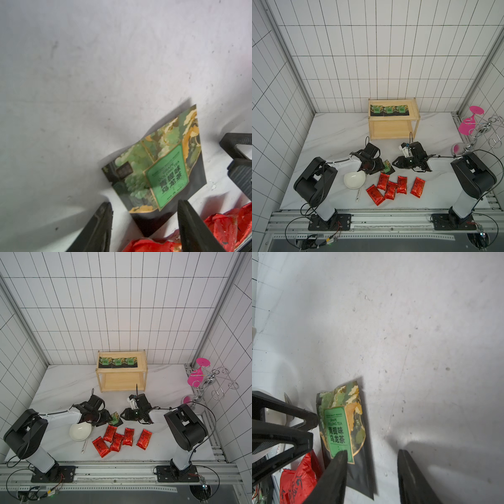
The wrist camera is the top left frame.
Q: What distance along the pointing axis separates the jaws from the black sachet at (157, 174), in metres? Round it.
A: 0.02 m
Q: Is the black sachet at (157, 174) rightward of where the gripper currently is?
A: yes
